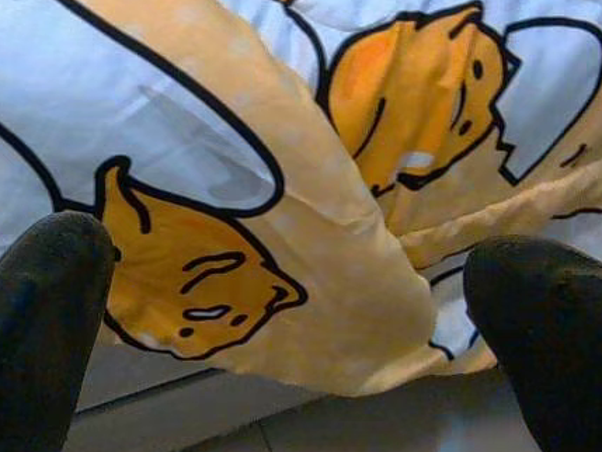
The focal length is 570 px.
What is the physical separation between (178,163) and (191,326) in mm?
133

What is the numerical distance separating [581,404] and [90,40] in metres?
0.258

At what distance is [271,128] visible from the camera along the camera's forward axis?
0.974 feet

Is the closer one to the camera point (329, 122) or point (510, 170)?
point (329, 122)

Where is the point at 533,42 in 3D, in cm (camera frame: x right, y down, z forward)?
(15.4, -12.2, 38.9)

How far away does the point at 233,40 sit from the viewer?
0.289 m

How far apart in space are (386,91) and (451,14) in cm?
6.9

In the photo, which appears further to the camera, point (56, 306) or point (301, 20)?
point (301, 20)

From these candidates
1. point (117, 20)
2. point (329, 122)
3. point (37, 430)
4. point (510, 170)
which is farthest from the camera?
point (510, 170)

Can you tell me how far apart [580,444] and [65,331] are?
0.072 m

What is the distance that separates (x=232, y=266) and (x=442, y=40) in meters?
0.195

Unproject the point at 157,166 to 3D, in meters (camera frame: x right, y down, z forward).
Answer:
(-0.075, -0.031, 0.289)

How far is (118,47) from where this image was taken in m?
0.268

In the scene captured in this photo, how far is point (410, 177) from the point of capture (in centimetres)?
39.2

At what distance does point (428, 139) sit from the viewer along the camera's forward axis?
0.383 m

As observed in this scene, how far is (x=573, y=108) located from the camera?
418mm

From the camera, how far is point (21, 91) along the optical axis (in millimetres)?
260

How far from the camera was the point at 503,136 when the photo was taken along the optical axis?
15.91 inches

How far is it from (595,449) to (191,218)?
0.259 meters

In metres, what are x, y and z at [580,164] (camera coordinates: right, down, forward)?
(0.214, -0.047, 0.457)

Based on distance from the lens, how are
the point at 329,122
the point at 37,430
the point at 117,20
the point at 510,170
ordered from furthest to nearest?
1. the point at 510,170
2. the point at 329,122
3. the point at 117,20
4. the point at 37,430

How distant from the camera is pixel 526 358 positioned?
9.0cm

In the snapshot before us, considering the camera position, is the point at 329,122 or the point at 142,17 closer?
the point at 142,17
